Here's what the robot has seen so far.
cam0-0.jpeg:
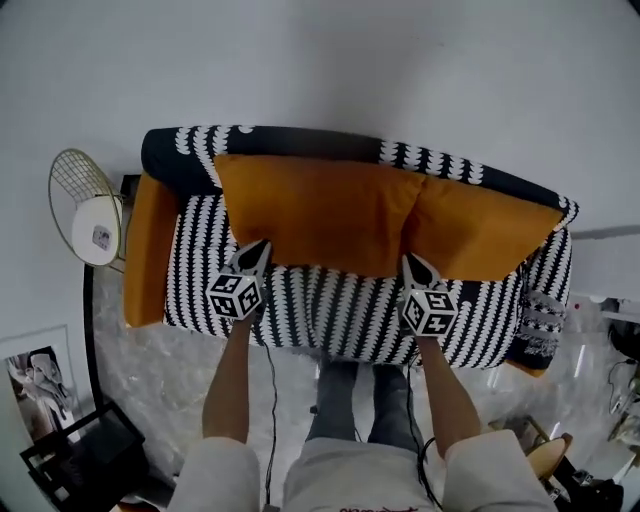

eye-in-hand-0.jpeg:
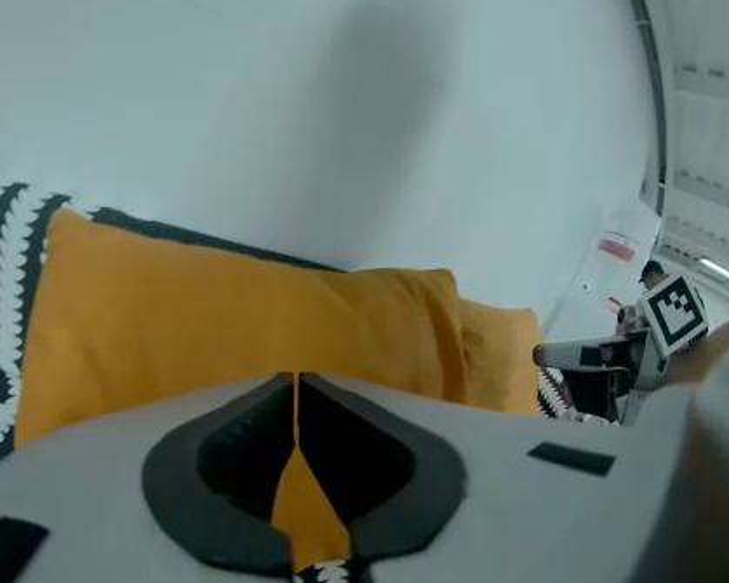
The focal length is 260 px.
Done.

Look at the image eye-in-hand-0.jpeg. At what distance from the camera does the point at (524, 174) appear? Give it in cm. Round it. 64 centimeters
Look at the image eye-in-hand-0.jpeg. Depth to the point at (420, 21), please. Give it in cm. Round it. 32 centimeters
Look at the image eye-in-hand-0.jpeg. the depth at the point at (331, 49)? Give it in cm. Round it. 28 centimeters
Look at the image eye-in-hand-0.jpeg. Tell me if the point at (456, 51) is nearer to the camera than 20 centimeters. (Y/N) N
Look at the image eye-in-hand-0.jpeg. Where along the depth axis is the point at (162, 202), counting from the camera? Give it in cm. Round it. 26 centimeters
